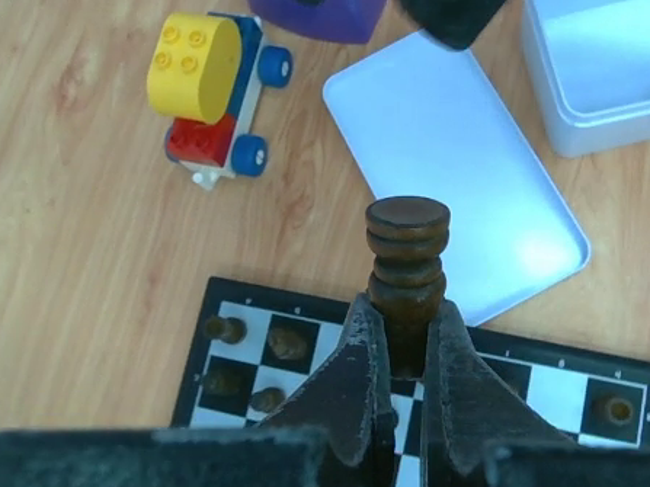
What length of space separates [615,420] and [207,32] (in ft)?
1.002

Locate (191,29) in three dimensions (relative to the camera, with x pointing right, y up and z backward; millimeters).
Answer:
(-74, 121, -366)

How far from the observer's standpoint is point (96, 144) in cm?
46.6

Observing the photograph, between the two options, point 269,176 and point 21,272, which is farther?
point 21,272

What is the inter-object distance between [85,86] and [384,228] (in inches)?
16.46

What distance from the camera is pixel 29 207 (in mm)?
467

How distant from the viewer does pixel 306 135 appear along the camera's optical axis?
0.429m

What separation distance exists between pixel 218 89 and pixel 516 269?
207 mm

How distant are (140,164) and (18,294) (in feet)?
0.387

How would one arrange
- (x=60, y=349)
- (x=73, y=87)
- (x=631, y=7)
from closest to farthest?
(x=631, y=7) → (x=60, y=349) → (x=73, y=87)

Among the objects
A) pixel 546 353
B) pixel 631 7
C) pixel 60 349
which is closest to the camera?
pixel 546 353

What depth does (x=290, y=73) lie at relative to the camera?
43.5cm

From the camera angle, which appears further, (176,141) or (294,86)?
(294,86)

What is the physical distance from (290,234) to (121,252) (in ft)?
0.380

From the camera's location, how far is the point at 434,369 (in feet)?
0.315

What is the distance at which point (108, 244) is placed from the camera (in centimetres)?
44.6

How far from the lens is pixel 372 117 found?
41.7cm

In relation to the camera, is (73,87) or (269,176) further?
(73,87)

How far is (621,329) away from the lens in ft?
1.162

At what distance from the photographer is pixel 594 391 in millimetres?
336

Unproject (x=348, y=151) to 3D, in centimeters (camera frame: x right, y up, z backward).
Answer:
(1.7, 6.1, -41.9)

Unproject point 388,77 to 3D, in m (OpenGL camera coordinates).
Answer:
(0.044, 0.112, -0.420)

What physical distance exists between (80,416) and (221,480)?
1.408ft
